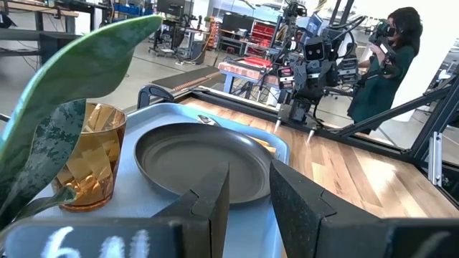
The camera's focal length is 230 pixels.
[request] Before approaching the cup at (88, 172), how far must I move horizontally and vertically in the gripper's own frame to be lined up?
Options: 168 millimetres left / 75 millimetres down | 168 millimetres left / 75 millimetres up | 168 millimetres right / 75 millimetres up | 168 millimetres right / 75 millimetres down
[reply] 168 millimetres left / 75 millimetres down
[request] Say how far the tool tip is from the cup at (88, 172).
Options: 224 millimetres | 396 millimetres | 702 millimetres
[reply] 224 millimetres
